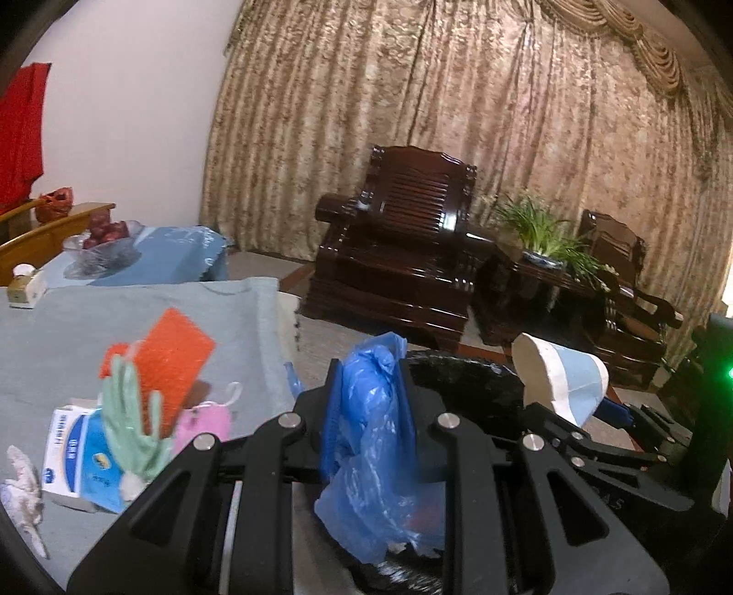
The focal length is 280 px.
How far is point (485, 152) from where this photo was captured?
64.82 inches

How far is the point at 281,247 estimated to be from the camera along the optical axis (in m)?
2.227

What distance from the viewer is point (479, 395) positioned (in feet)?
1.205

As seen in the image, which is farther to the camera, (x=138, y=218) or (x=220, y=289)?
(x=138, y=218)

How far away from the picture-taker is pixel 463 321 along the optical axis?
1258mm

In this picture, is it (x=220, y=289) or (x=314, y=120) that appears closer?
(x=220, y=289)

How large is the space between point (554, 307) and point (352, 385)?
7.266ft

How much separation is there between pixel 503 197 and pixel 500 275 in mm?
549

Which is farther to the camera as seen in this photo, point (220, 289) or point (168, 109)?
point (168, 109)

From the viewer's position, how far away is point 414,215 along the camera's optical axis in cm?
171.3

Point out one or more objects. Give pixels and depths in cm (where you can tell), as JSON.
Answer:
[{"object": "crumpled tissue", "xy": [23, 485]}, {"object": "cup", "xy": [559, 385], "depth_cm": 13.7}, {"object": "orange sponge", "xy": [170, 357], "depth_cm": 21.3}, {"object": "grey-blue tablecloth", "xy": [60, 330]}, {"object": "black-lined trash bin", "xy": [463, 375], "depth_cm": 37.5}, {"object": "crumpled blue plastic bag", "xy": [376, 440], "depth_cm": 9.1}]

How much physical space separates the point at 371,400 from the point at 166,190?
2.414 meters

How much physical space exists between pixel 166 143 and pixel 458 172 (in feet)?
7.062

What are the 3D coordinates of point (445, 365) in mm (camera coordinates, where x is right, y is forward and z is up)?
(107, 376, -91)

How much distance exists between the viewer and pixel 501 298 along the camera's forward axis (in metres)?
1.401

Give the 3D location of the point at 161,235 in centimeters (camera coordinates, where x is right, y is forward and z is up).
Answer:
(-70.5, 74.8, 21.9)

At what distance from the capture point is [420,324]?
1.306m

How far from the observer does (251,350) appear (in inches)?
13.07
